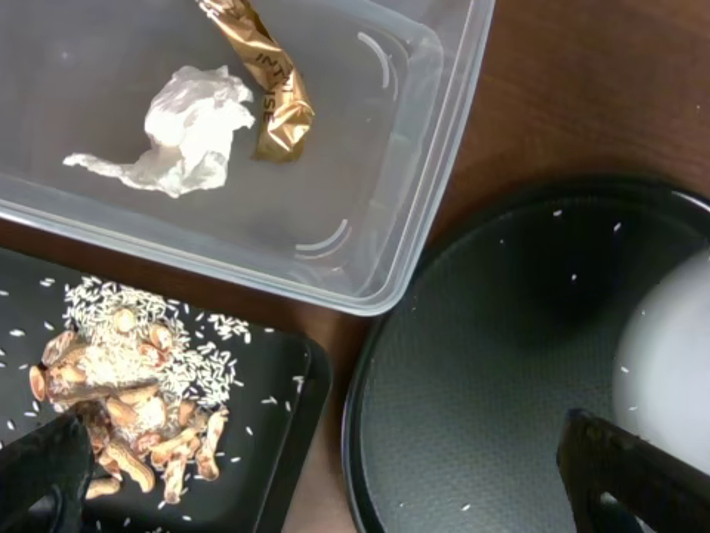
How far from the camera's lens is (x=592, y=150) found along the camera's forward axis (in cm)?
35.9

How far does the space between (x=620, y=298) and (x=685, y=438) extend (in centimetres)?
12.7

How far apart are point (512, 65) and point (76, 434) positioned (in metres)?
0.350

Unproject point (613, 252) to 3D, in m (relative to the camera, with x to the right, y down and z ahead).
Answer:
(0.190, -0.010, 0.364)

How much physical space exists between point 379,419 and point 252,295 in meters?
0.127

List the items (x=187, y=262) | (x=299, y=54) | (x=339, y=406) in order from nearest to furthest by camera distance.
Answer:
(x=187, y=262) < (x=299, y=54) < (x=339, y=406)

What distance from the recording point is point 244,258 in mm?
314

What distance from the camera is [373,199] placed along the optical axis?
1.083 ft

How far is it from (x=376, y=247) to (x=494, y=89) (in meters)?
0.141

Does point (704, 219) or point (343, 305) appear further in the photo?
point (704, 219)

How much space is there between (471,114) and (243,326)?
0.708 feet

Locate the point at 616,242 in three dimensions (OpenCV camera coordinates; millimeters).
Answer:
(192, -18, 363)

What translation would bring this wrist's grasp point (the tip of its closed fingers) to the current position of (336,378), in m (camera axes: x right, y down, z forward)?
(-0.007, 0.045, 0.244)

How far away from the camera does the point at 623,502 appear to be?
79 mm

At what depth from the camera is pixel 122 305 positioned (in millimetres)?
306

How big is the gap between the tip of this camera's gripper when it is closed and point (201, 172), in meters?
0.214

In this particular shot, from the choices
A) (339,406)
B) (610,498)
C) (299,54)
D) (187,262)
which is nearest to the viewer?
(610,498)

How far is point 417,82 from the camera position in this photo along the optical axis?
325mm

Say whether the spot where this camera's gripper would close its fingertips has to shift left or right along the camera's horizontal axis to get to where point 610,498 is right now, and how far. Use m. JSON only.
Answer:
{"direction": "right", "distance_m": 0.049}

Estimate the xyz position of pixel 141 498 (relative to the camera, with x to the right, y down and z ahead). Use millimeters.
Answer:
(-146, 158, 318)

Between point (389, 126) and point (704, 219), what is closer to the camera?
point (389, 126)

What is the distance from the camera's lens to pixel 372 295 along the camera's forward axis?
0.234m

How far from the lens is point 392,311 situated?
1.107 feet

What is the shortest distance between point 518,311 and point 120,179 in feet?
0.947

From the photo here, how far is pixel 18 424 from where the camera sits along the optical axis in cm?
30.0

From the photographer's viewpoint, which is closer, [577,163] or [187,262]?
[187,262]

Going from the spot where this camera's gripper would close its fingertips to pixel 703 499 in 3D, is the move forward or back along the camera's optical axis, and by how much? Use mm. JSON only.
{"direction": "back", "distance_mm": 31}
